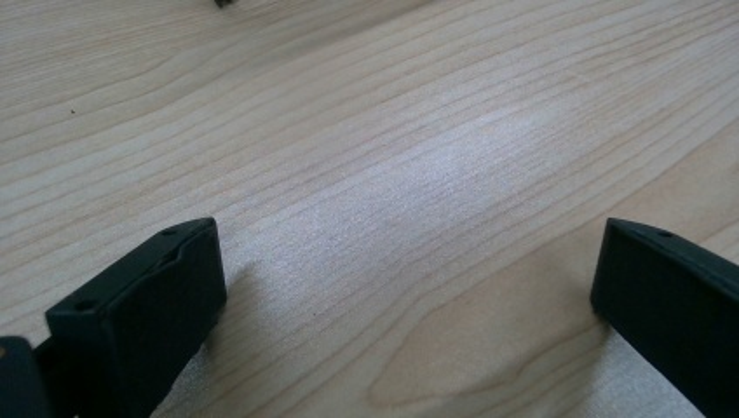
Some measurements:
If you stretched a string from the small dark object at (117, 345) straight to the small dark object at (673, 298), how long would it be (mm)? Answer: Approximately 104 mm.
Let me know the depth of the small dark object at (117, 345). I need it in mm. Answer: Maybe 63 mm.
